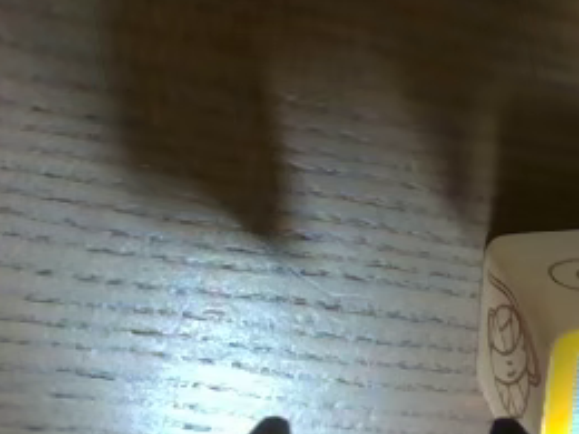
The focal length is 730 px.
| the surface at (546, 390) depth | 9.6 cm |
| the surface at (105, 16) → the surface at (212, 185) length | 2.9 cm |
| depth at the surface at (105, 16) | 10.4 cm |
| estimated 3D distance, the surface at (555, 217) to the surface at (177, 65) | 6.6 cm |
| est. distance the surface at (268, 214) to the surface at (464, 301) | 3.7 cm |
